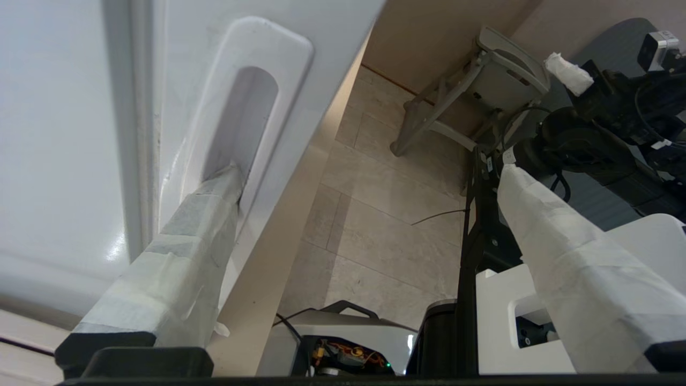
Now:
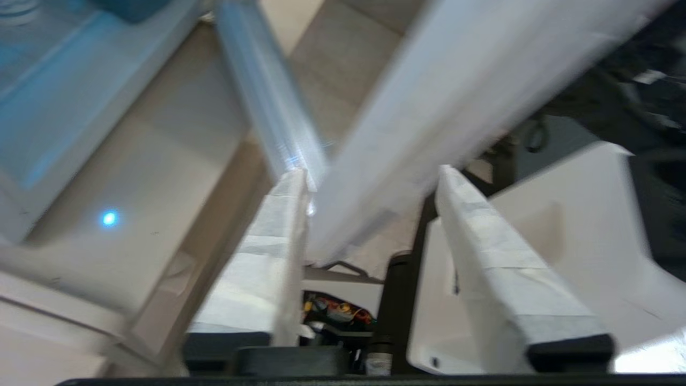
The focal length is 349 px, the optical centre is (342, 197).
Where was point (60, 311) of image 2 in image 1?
out of view
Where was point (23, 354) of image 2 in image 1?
out of view
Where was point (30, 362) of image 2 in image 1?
out of view
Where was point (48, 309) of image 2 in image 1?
out of view
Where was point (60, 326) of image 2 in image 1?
out of view
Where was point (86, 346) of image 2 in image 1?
out of view
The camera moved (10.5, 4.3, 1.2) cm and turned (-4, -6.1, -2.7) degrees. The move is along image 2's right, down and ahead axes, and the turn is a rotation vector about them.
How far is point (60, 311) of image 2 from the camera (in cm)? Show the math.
Match in image 1: out of view, so can't triangulate
Depth by eye ~ 26.7 cm
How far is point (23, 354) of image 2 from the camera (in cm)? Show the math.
Match in image 1: out of view, so can't triangulate
Depth by eye ~ 26.1 cm
